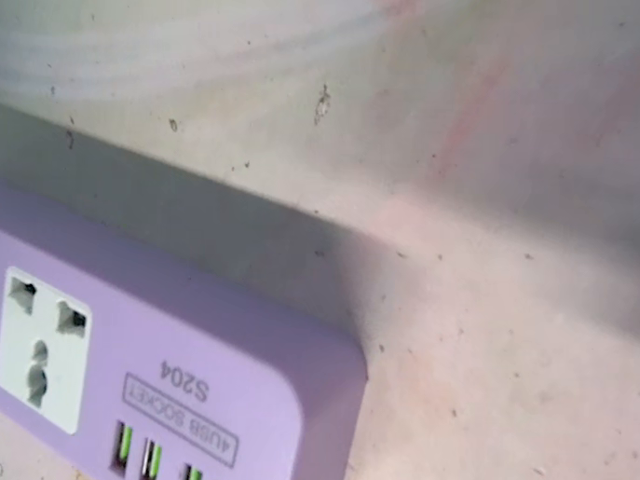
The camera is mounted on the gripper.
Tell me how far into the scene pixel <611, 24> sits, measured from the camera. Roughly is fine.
5 inches

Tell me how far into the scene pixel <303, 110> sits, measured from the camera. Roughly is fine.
6 inches

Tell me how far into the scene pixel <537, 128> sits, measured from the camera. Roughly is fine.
5 inches

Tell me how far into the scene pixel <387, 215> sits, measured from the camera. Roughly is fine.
6 inches

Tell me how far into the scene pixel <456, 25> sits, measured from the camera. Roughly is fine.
5 inches

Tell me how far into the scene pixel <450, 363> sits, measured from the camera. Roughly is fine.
6 inches

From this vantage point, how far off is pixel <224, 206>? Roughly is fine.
7 inches

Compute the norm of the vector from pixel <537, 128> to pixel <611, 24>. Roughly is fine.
1 inch

